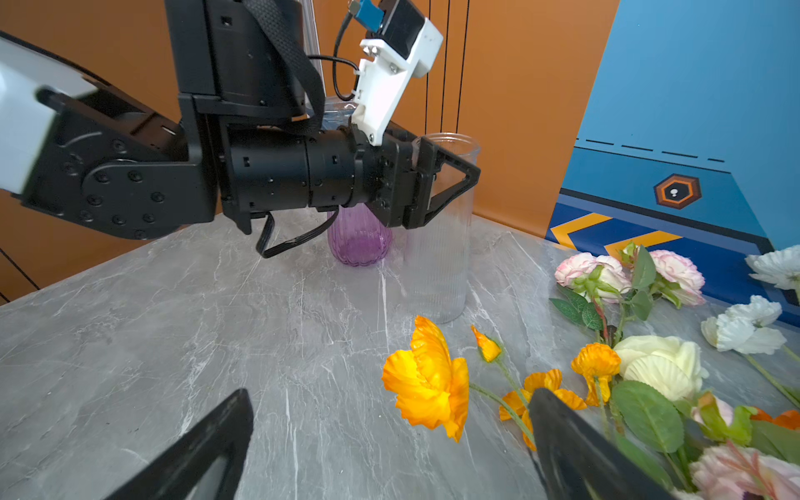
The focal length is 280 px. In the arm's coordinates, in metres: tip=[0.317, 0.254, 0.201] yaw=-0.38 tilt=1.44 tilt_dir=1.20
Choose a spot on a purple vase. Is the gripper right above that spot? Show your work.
Purple vase: pixel (359, 243)
Spot straight below the gripper: below the picture
Error right in the picture ≈ -0.050 m
Error up in the picture ≈ 0.308 m
Picture right, in the arm's axes = (cos(yaw), sin(yaw)) = (cos(-0.38), sin(-0.38)) = (0.929, -0.371)
Picture up, in the arm's axes = (-sin(yaw), cos(yaw)) = (0.371, 0.929)
Move = error right * picture right + error up * picture up = -0.050 * (0.929, -0.371) + 0.308 * (0.371, 0.929) = (0.068, 0.305) m
New position = tip + move = (0.317, 0.254) + (0.068, 0.305) = (0.385, 0.559) m
Length of the move = sqrt(0.068^2 + 0.305^2) = 0.312 m
Lined up (within 0.02 m)? 0.312 >= 0.02, so no
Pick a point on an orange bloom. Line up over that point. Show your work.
Orange bloom: pixel (429, 380)
Spot straight below the gripper: below the picture
Error right in the picture ≈ 0.021 m
Error up in the picture ≈ 0.041 m
Picture right, in the arm's axes = (cos(yaw), sin(yaw)) = (cos(-0.38), sin(-0.38)) = (0.929, -0.371)
Picture up, in the arm's axes = (-sin(yaw), cos(yaw)) = (0.371, 0.929)
Move = error right * picture right + error up * picture up = 0.021 * (0.929, -0.371) + 0.041 * (0.371, 0.929) = (0.035, 0.030) m
New position = tip + move = (0.317, 0.254) + (0.035, 0.030) = (0.352, 0.284) m
Length of the move = sqrt(0.035^2 + 0.030^2) = 0.046 m
Lined up to begin with (within 0.02 m)? 0.046 >= 0.02, so no
